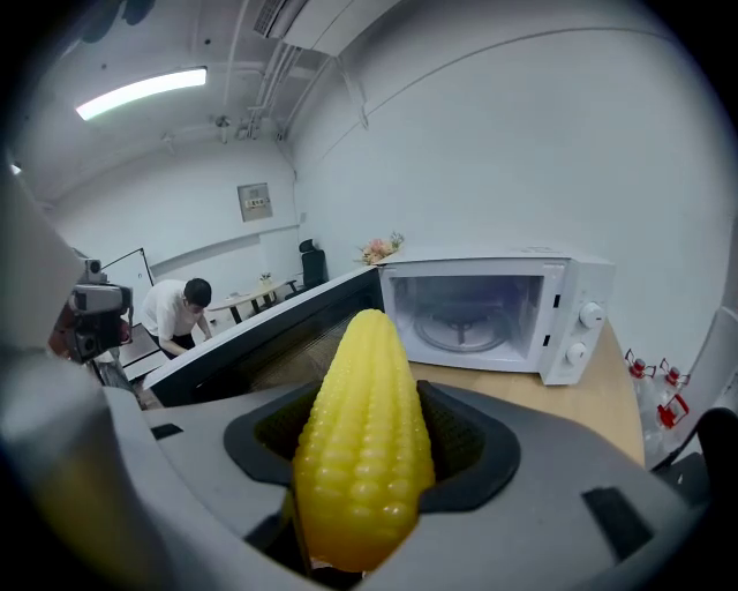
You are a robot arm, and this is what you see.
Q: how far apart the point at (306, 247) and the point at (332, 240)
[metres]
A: roughly 0.74 m
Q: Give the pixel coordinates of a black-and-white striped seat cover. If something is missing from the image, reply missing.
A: missing
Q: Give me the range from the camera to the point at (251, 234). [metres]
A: It's roughly 2.30 m from the lens.
